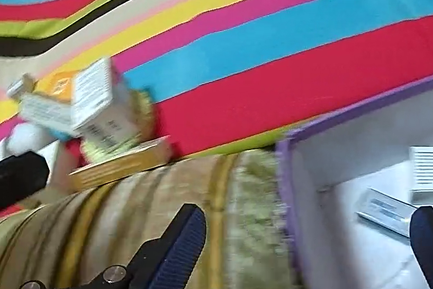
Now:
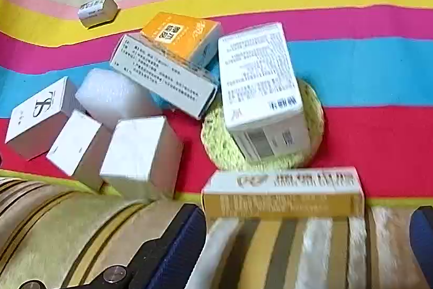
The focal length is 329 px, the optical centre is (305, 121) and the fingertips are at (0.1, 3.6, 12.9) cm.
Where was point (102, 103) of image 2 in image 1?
[21, 145]
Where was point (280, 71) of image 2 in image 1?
[102, 84]
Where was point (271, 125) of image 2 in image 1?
[94, 119]
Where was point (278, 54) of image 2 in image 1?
[103, 74]
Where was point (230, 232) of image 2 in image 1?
[82, 198]
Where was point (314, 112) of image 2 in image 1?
[140, 106]
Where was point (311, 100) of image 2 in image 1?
[140, 99]
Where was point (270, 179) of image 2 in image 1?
[109, 157]
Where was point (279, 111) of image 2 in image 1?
[97, 109]
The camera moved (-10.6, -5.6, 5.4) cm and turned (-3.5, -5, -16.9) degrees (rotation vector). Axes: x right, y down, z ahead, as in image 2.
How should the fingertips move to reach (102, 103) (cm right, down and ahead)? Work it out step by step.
Same point in image 1: (21, 145)
Lens distortion: too large to triangulate
Depth by eye ≈ 19.6 cm
Right of the camera ≈ -14.0 cm
Down from the camera ≈ -1.2 cm
Offset = (right, down, depth) - fingertips = (-14.0, -1.2, 19.6) - (0.1, 3.6, 12.9) = (-14.1, -4.8, 6.7) cm
If I closed now, would that point be between the fingertips? no
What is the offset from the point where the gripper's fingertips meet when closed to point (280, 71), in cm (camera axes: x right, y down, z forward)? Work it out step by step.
Same point in image 1: (102, 84)
Lens distortion: too large to triangulate
Depth by eye ≈ 16.5 cm
Right of the camera = (x - centre x) · depth / focal length = (280 - 305) · 16.5 / 329 = -1.3 cm
Down from the camera = (y - centre y) · depth / focal length = (71 - 121) · 16.5 / 329 = -2.5 cm
Offset = (right, down, depth) - fingertips = (-1.3, -2.5, 16.5) - (0.1, 3.6, 12.9) = (-1.4, -6.1, 3.6) cm
If I closed now, would that point be between the fingertips? no
